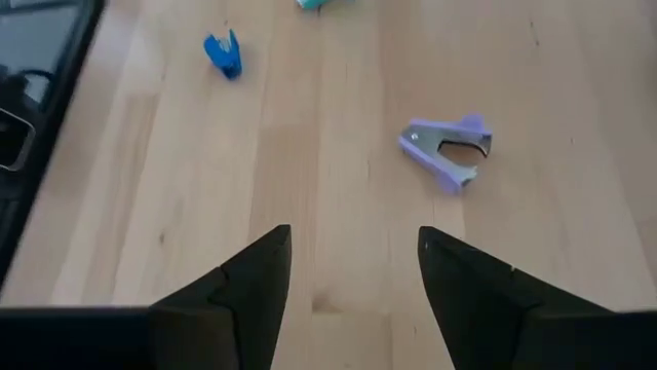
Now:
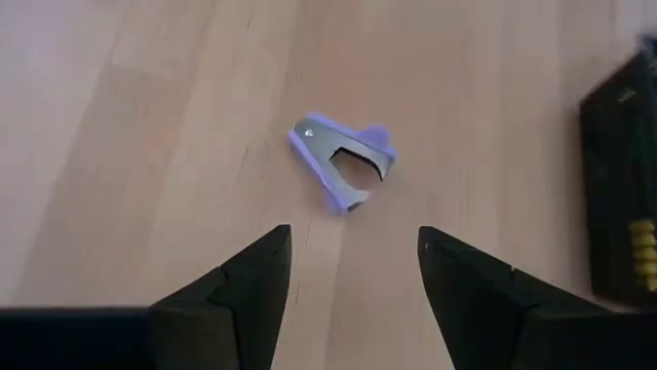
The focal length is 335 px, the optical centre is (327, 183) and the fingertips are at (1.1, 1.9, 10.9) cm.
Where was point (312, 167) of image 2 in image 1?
[424, 160]
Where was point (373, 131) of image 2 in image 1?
[467, 120]
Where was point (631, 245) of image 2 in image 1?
out of view
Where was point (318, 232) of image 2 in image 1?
[442, 212]
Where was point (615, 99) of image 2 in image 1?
out of view
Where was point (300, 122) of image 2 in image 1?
[405, 129]
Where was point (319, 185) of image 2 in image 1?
[433, 173]
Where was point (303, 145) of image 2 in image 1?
[412, 146]
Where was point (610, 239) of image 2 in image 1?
out of view
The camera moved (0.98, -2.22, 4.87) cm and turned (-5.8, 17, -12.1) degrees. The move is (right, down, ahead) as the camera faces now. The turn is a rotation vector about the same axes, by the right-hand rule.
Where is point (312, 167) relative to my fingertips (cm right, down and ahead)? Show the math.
In image 1: (424, 160)
Lens distortion: small
Without the rotation = (424, 160) rotated by (5.8, -17, 12.1) degrees = (329, 137)
Disparity in y = 137 − 167 = -30 px
Pixels from centre = 137 − 183 = -46 px
Depth = (focal length × move down − pixels from centre × move ahead) / disparity = (335 × (-2.22) − (-46) × 4.87) / (-30) = (-743.7 − (-224.02)) / (-30) = -519.68 / (-30) = 17.3 cm
Right of the camera = (x − centre x) × depth / focal length = (312 − 327) × 17.3 / 335 = -0.8 cm
Down from the camera = (y − centre y) × depth / focal length = (167 − 183) × 17.3 / 335 = -0.8 cm
Offset = (right, down, depth) − fingertips = (-0.8, -0.8, 17.3) − (1.1, 1.9, 10.9) = (-1.9, -2.7, 6.4) cm
Would the fingertips close on that exact spot? no
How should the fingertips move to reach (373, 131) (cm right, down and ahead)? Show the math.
In image 1: (467, 120)
Lens distortion: small
Without the rotation = (467, 120) rotated by (5.8, -17, 12.1) degrees = (375, 110)
Disparity in y = 110 − 131 = -21 px
Pixels from centre = 110 − 183 = -73 px
Depth = (focal length × move down − pixels from centre × move ahead) / disparity = (335 × (-2.22) − (-73) × 4.87) / (-21) = (-743.7 − (-355.51)) / (-21) = -388.19 / (-21) = 18.5 cm
Right of the camera = (x − centre x) × depth / focal length = (373 − 327) × 18.5 / 335 = 2.5 cm
Down from the camera = (y − centre y) × depth / focal length = (131 − 183) × 18.5 / 335 = -2.9 cm
Offset = (right, down, depth) − fingertips = (2.5, -2.9, 18.5) − (1.1, 1.9, 10.9) = (1.4, -4.8, 7.6) cm
Would the fingertips close on that exact spot? no
